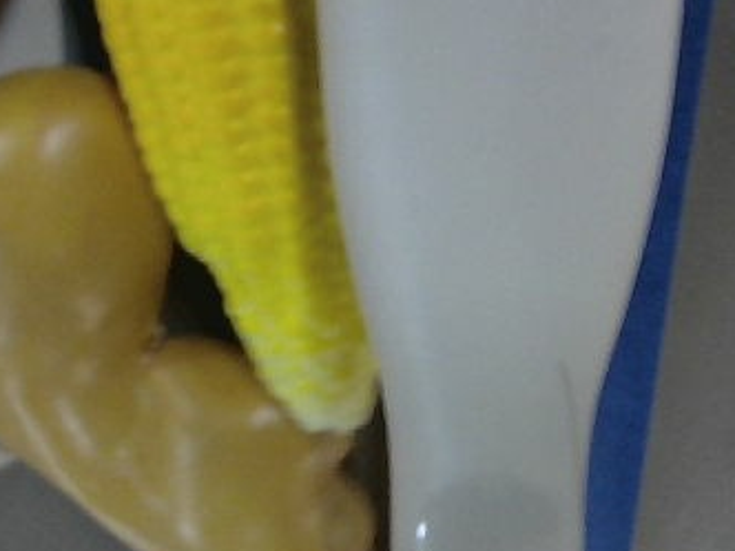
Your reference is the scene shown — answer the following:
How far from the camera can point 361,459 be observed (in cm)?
16.5

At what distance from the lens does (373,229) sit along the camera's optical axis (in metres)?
0.110

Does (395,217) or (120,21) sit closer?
(395,217)

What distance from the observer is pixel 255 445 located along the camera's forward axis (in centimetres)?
15.8

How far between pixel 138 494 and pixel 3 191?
0.052 meters

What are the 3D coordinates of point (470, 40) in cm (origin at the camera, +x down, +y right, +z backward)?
(-2.4, 1.0, -10.1)

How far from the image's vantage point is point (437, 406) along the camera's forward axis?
0.112 metres

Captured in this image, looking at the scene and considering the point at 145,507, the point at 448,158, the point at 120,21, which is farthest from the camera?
the point at 145,507

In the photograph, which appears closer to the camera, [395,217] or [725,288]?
[395,217]

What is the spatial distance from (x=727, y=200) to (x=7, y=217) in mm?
111

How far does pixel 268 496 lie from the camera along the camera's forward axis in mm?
159

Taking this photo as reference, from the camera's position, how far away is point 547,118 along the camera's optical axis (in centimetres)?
10.4

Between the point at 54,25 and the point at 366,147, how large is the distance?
8.2cm

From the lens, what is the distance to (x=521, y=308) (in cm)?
10.9

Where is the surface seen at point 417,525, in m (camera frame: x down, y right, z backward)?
(0.027, 0.006, -0.115)

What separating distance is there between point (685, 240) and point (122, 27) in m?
0.096

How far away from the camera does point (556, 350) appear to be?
0.110 metres

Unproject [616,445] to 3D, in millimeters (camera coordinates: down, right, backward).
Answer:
(30, 44, -183)

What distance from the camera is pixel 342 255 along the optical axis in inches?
5.39

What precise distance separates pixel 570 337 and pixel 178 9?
0.063 meters

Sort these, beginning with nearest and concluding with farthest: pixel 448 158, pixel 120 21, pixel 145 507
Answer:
pixel 448 158 → pixel 120 21 → pixel 145 507

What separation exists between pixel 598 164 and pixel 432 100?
0.062ft
